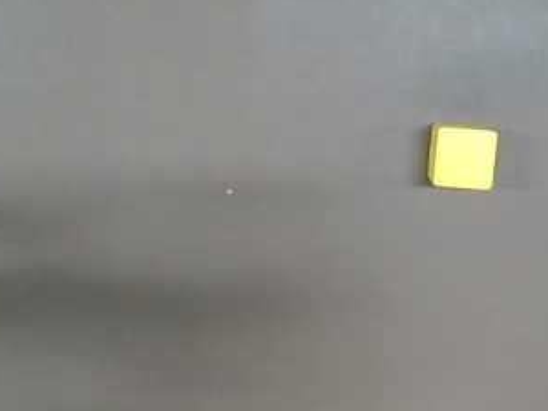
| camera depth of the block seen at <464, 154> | 577 millimeters |
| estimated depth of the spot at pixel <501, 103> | 609 millimeters |
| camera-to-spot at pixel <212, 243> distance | 661 millimeters |
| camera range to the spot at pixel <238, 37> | 628 millimeters |
